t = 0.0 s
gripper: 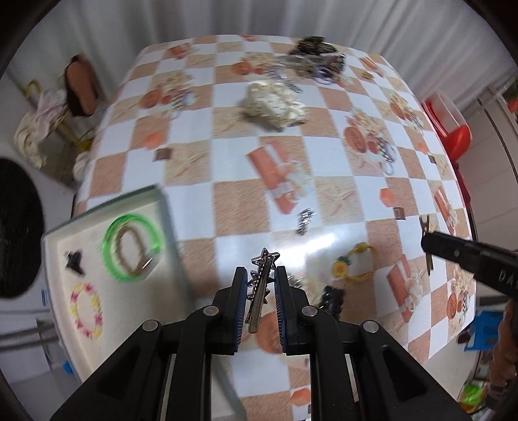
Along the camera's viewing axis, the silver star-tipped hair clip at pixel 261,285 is 124 millimeters out.
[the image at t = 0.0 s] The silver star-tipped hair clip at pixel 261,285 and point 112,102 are 412 millimeters apart.
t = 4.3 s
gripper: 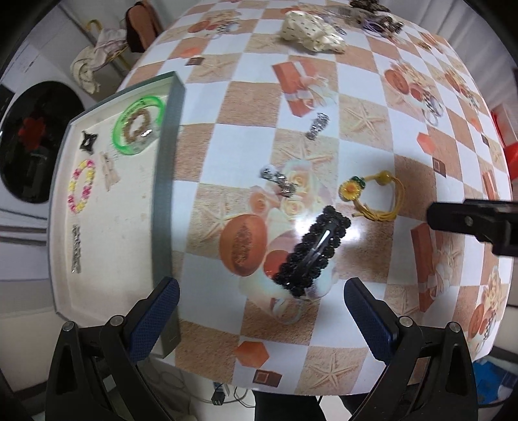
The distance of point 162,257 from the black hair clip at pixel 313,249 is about 129 millimeters.
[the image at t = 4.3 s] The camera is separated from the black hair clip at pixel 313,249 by 161 millimeters.
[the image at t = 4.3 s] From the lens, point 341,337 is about 153 millimeters away.
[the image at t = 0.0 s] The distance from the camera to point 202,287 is 203 millimeters.
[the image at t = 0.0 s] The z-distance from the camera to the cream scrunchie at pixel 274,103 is 225 millimeters.
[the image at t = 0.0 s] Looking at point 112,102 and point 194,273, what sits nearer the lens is point 194,273.
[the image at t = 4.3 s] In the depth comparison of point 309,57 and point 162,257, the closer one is point 162,257.
